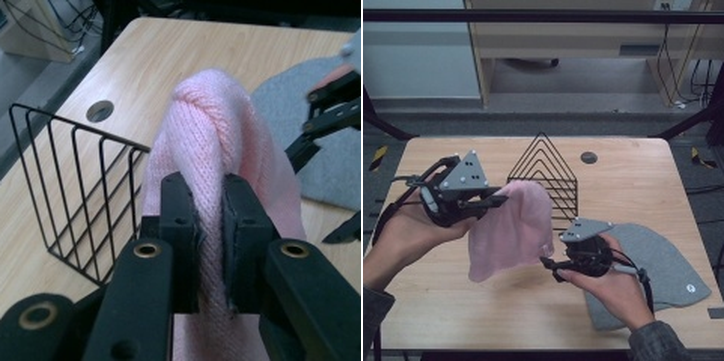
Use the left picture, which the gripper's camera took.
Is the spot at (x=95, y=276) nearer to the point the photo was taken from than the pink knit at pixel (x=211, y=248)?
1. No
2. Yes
1

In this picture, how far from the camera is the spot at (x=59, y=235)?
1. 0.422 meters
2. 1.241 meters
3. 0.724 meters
1

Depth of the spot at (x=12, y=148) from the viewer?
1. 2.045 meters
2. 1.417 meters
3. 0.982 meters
2

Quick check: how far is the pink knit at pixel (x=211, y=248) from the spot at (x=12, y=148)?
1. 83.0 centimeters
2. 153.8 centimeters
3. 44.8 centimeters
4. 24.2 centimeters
2

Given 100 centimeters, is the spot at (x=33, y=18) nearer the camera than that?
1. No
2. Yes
1

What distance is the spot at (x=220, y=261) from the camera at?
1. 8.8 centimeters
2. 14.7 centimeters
1

